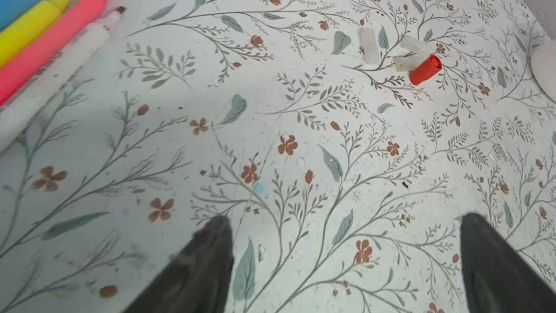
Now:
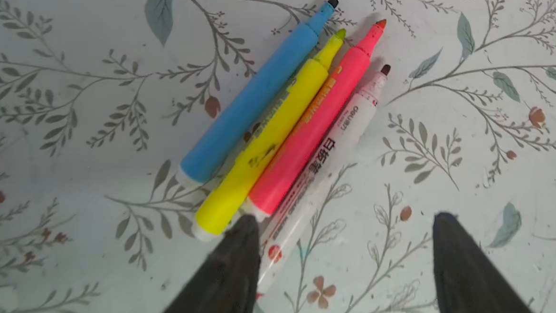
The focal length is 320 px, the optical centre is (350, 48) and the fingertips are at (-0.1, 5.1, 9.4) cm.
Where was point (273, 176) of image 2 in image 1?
out of view
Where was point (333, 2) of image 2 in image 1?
out of view
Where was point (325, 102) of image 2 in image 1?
[55, 28]
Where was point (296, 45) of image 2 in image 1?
out of view
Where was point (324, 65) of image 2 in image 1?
[57, 6]
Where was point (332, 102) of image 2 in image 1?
[63, 28]
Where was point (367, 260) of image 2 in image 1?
[102, 147]
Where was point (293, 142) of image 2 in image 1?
[18, 59]
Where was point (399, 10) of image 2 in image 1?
out of view
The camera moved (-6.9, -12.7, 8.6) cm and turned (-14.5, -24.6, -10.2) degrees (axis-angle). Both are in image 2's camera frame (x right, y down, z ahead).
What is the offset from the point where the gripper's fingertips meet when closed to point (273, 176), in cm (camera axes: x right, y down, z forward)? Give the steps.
In image 1: out of view, so can't triangulate
Estimated depth ≈ 16.2 cm
Right of the camera ≈ -3.9 cm
Down from the camera ≈ 6.0 cm
From the fingertips = (right, down, depth) - fingertips = (-3.9, 6.0, 16.2) - (-0.1, 5.1, 9.4) = (-3.8, 0.9, 6.8) cm
Would closing now pinch that exact spot? no
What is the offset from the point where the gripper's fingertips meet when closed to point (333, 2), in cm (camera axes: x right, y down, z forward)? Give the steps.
In image 1: out of view, so can't triangulate
Estimated depth ≈ 19.3 cm
Right of the camera ≈ -1.1 cm
Down from the camera ≈ -2.6 cm
From the fingertips = (right, down, depth) - fingertips = (-1.1, -2.6, 19.3) - (-0.1, 5.1, 9.4) = (-1.0, -7.7, 9.9) cm
Would closing now pinch that exact spot? no
